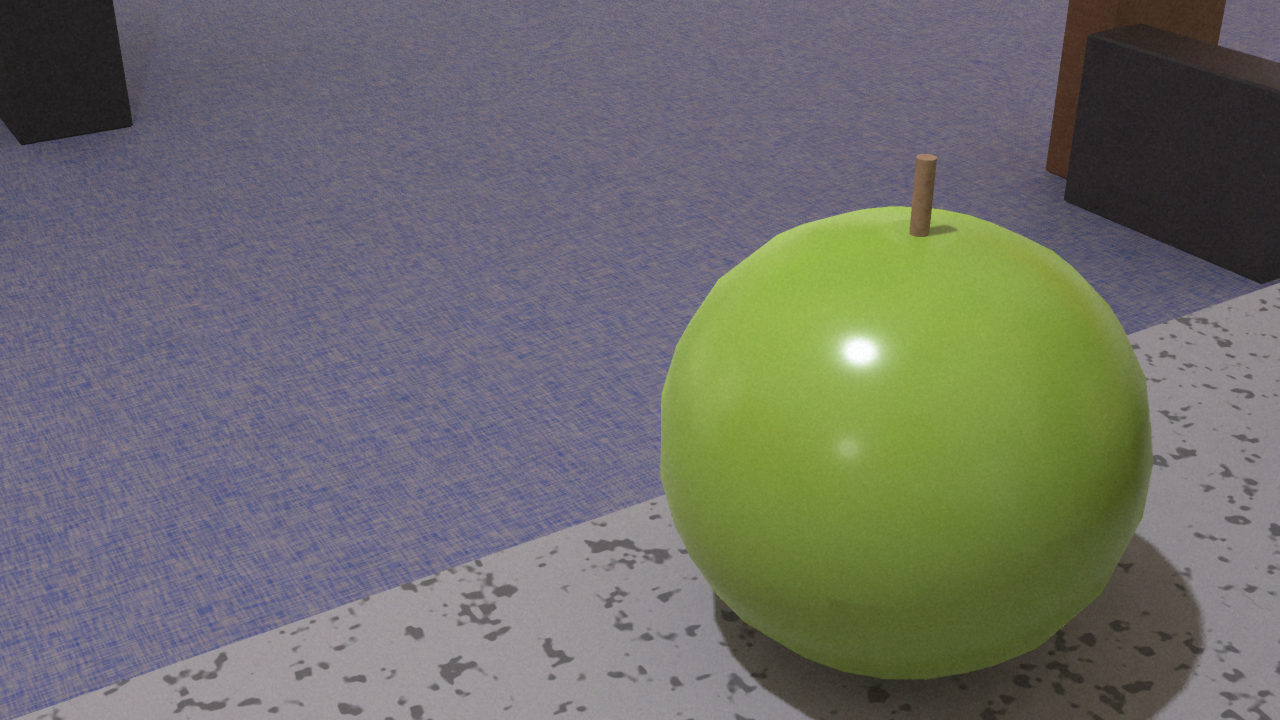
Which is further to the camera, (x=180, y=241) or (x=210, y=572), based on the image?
(x=180, y=241)

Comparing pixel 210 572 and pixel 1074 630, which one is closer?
pixel 1074 630

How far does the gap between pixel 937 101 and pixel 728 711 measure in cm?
268.2

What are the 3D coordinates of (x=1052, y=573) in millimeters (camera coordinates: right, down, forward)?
(49, 25, 176)

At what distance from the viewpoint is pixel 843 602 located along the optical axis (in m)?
0.177

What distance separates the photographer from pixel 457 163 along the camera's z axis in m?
2.465

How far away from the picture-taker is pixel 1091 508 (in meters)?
0.175

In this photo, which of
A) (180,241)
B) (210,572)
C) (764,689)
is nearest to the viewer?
(764,689)

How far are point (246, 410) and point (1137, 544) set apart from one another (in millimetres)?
1591

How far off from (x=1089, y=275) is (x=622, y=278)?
65.5 cm

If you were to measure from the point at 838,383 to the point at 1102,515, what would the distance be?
0.036 m

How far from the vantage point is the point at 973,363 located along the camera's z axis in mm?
171

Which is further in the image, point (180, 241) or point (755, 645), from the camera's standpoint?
point (180, 241)

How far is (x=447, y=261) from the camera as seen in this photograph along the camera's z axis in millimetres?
2110

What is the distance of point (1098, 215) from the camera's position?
89.48 inches

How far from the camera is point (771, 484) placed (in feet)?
0.576

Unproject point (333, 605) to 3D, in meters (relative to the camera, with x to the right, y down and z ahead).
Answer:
(-0.290, 0.232, 1.401)

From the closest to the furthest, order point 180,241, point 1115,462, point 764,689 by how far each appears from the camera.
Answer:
1. point 1115,462
2. point 764,689
3. point 180,241

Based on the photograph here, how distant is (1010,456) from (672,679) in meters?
0.060

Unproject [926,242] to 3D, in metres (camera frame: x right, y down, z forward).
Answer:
(0.036, -0.015, 0.185)

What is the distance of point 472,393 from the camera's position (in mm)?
1768

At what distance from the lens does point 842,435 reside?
17.1 centimetres

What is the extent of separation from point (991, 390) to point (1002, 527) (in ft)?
0.052
